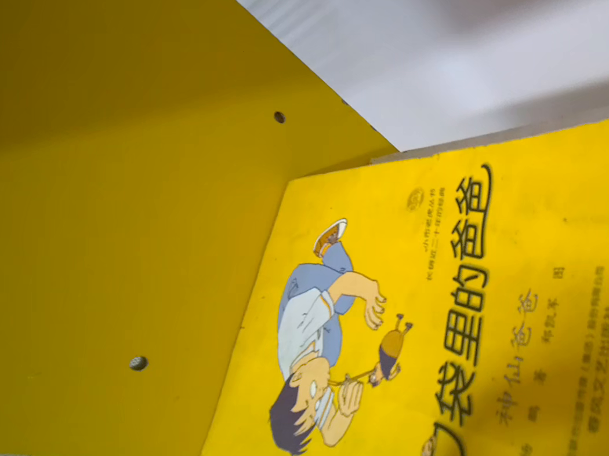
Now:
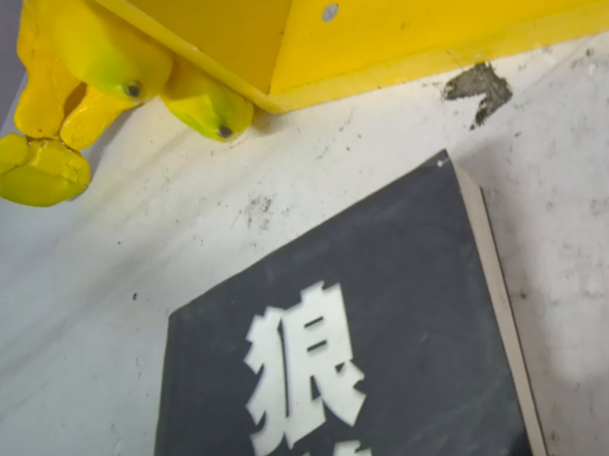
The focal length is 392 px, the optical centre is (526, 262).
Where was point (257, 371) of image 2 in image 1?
out of view
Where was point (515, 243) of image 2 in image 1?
out of view
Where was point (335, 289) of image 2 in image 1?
out of view
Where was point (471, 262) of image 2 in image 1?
out of view
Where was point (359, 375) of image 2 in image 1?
out of view
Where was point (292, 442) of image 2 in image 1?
out of view
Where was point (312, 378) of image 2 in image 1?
out of view
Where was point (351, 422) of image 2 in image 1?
out of view
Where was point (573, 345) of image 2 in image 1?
out of view
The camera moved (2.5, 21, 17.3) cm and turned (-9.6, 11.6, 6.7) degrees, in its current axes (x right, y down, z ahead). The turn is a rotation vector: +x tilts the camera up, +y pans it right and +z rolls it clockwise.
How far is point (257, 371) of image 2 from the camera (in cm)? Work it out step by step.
Match in image 1: out of view, so can't triangulate
Depth ≈ 14.0 cm
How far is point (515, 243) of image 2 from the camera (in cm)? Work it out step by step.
Match in image 1: out of view, so can't triangulate
Depth ≈ 13.2 cm
